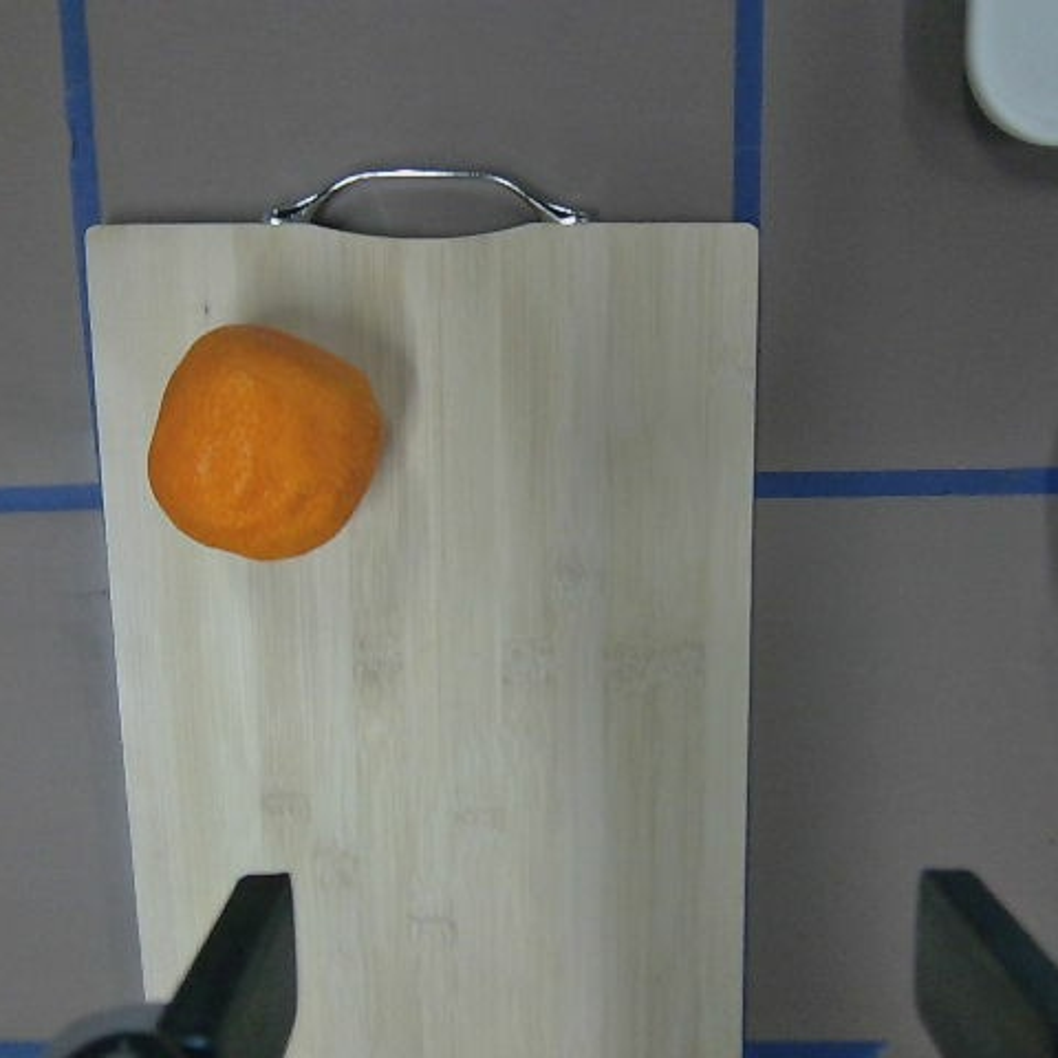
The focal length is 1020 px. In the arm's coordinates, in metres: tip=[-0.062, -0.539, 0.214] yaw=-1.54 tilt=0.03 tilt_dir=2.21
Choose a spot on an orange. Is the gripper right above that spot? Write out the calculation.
Orange: at (270, 430)
Spot straight below the gripper: (567, 606)
Offset right in the picture ≈ -0.089 m
Offset up in the picture ≈ 0.072 m
Picture right, in the arm's axes = (cos(yaw), sin(yaw)) = (cos(-1.54), sin(-1.54)) = (0.031, -1.000)
Picture up, in the arm's axes = (-sin(yaw), cos(yaw)) = (1.000, 0.031)
Move = offset right · picture right + offset up · picture up = -0.089 · (0.031, -1.000) + 0.072 · (1.000, 0.031) = (0.069, 0.091) m
Goal = tip + move = (-0.062, -0.539) + (0.069, 0.091) = (0.007, -0.448) m
Length of the move = √(0.069² + 0.091²) = 0.114 m
Lined up (within 0.02 m)? 0.114 ≥ 0.02, so no
